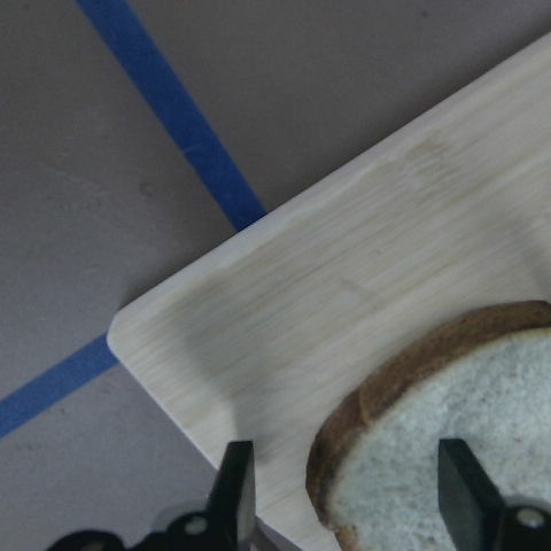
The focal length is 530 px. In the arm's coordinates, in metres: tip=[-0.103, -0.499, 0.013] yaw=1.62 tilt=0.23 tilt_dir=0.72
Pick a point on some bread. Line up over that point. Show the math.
Bread: at (507, 379)
Spot straight below the gripper: (345, 469)
Offset right in the picture ≈ 0.043 m
Offset up in the picture ≈ 0.033 m
Picture right, in the arm's axes = (cos(yaw), sin(yaw)) = (cos(1.62), sin(1.62)) = (-0.049, 0.999)
Picture up, in the arm's axes = (-sin(yaw), cos(yaw)) = (-0.999, -0.049)
Move = offset right * picture right + offset up * picture up = 0.043 * (-0.049, 0.999) + 0.033 * (-0.999, -0.049) = (-0.035, 0.041) m
Goal = tip + move = (-0.103, -0.499) + (-0.035, 0.041) = (-0.138, -0.458) m
Length of the move = sqrt((-0.035)^2 + 0.041^2) = 0.054 m
Lined up already (within 0.02 m)? 0.054 >= 0.02, so no
